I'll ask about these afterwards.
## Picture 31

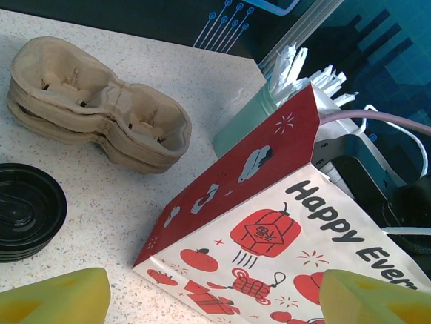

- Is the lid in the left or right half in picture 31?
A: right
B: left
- B
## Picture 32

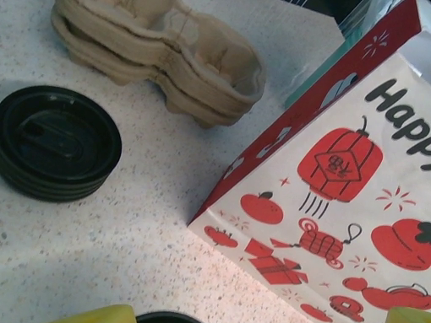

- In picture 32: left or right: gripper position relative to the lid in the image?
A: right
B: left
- A
